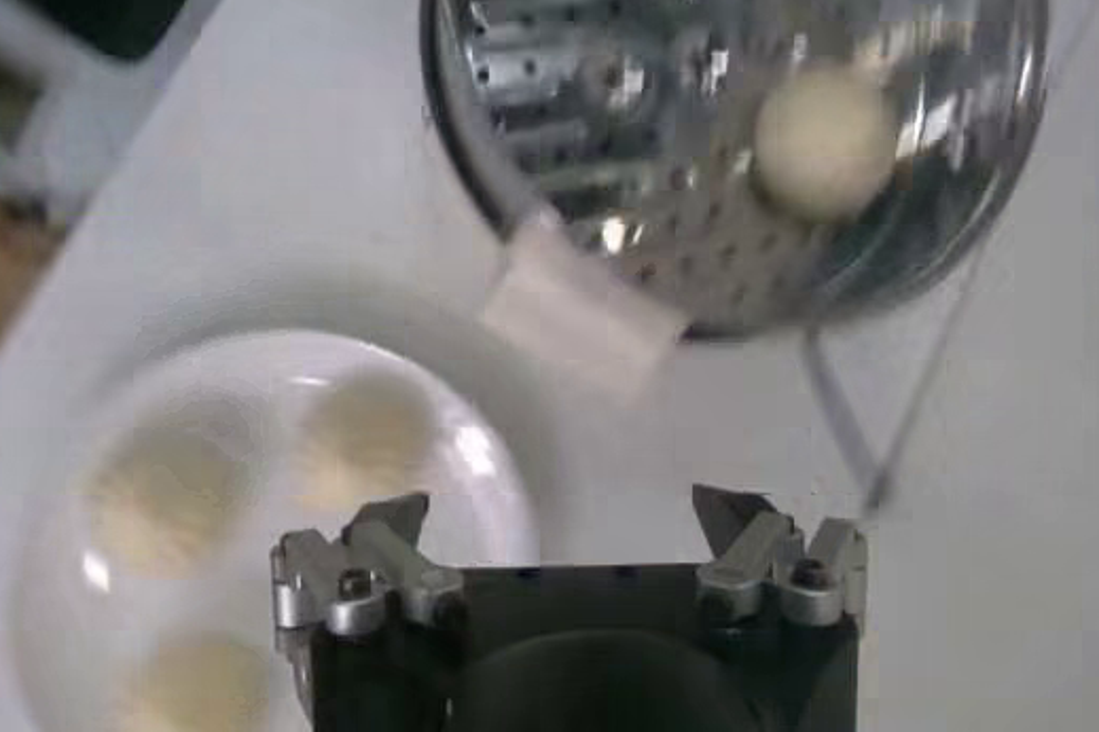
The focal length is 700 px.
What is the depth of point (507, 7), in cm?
34.8
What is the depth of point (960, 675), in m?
0.561
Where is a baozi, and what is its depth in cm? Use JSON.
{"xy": [822, 138], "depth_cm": 34.2}
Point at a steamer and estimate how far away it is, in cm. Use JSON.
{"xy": [562, 79], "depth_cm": 35.4}
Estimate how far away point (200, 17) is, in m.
0.927
